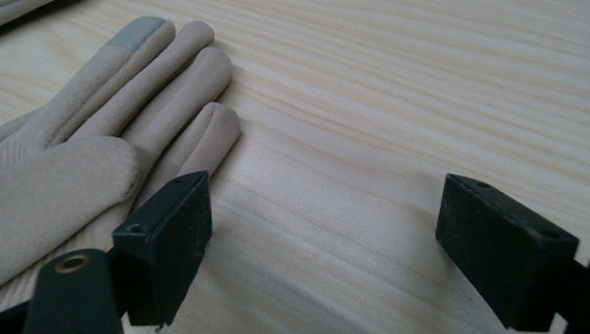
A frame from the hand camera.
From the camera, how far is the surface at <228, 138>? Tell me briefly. Roughly 11.6 cm.
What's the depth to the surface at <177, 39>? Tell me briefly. The depth is 12.9 cm.
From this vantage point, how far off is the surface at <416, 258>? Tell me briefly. Looks like 10.1 cm.
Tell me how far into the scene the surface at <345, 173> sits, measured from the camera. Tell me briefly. Roughly 11.6 cm from the viewpoint.
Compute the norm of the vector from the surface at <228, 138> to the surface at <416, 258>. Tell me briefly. Best guess: 7.9 cm.
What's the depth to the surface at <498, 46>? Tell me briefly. Estimated at 14.8 cm.
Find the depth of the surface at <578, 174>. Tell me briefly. The depth is 11.3 cm.
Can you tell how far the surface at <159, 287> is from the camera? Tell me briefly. It's 6.1 cm away.
